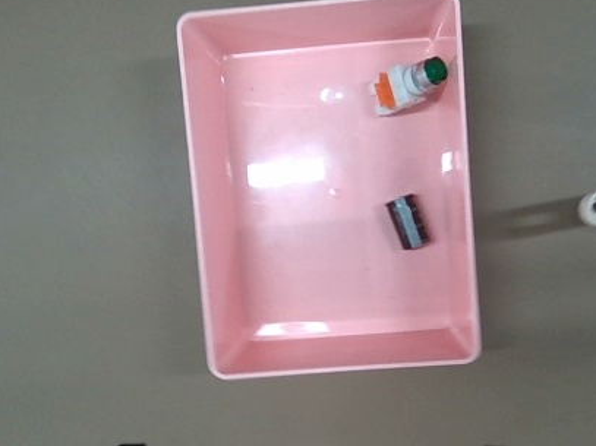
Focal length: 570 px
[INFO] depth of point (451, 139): 54 cm.
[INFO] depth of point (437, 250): 58 cm.
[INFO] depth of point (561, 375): 57 cm.
